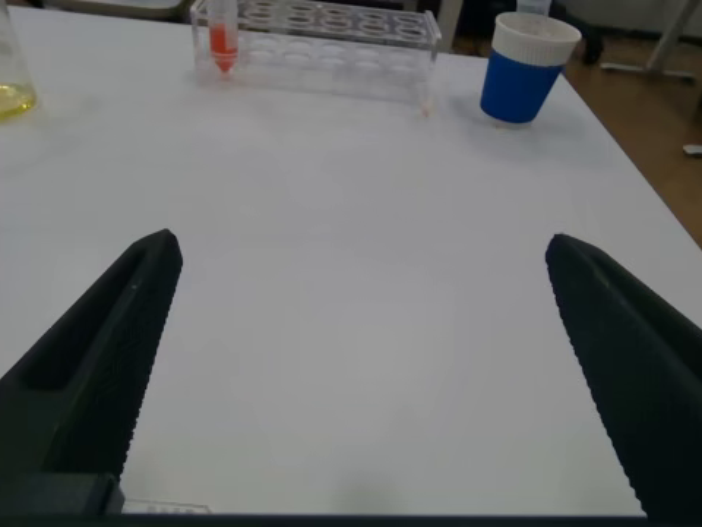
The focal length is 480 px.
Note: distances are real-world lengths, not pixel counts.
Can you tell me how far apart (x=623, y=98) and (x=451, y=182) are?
2630mm

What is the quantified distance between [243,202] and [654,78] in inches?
127.04

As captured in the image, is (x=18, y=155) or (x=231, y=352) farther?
(x=18, y=155)

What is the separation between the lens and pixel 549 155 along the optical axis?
1.523 ft

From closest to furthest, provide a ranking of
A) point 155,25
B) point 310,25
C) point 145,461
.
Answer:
point 145,461 < point 310,25 < point 155,25

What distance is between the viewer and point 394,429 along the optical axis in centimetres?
24.1

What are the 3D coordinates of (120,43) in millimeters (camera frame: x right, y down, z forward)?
(-270, -258, 543)

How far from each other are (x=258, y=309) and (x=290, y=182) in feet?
0.446

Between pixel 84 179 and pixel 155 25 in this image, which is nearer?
pixel 84 179

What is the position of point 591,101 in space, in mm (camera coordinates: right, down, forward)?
(1213, -817, 2453)

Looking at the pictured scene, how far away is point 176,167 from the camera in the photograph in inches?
14.96

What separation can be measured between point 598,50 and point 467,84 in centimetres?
275.2

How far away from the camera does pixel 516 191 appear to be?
0.413 metres

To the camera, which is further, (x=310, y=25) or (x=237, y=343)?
(x=310, y=25)

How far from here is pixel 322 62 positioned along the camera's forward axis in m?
0.481

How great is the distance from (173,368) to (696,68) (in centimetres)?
378.4

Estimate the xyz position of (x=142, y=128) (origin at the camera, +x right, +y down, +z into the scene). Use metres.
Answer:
(-0.188, -0.122, 0.418)

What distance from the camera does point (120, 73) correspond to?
1.603 ft

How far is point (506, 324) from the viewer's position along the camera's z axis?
0.990 ft

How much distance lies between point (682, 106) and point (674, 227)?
2711mm

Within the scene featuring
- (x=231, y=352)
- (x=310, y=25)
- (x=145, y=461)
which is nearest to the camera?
(x=145, y=461)

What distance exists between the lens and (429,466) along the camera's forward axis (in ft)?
0.752

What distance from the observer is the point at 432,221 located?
1.209 feet
